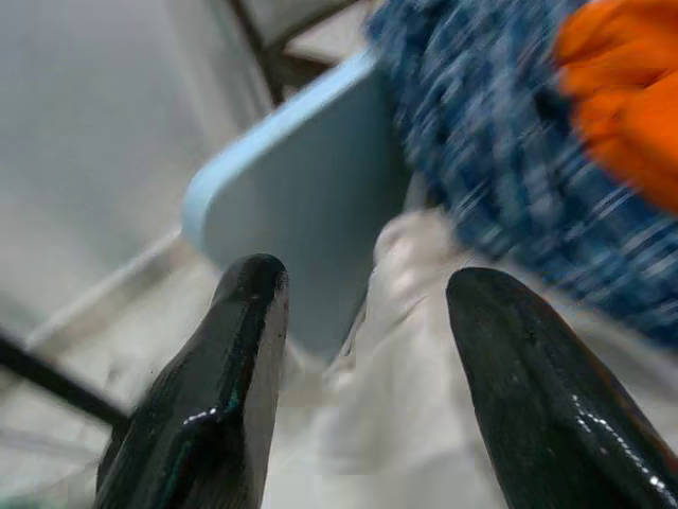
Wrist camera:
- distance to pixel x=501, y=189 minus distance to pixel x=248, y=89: -83.0 centimeters
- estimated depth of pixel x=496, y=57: 21.4 centimeters
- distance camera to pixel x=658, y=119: 16.4 centimeters
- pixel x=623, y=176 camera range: 16.4 centimeters
